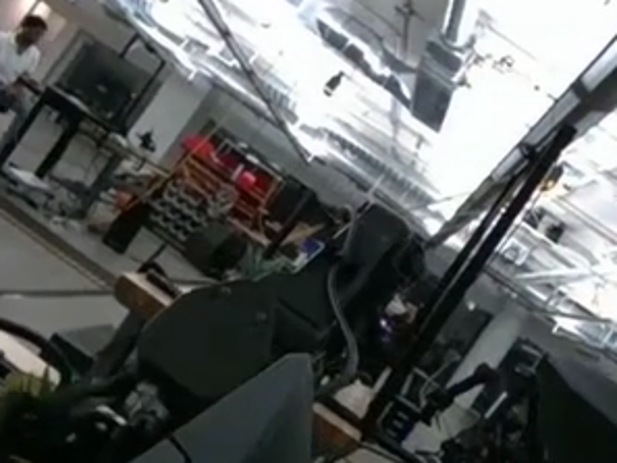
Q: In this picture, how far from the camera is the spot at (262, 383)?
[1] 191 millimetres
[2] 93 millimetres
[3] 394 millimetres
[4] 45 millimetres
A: [2]
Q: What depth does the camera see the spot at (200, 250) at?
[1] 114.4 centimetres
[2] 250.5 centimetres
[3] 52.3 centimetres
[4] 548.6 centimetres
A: [4]
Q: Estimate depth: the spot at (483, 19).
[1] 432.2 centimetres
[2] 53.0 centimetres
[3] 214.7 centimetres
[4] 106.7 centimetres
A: [1]
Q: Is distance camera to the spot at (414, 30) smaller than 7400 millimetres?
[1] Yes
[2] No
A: [1]
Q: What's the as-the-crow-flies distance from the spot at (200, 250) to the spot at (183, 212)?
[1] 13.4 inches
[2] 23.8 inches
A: [1]
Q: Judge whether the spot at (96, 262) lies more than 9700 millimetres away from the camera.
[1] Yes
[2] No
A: [2]
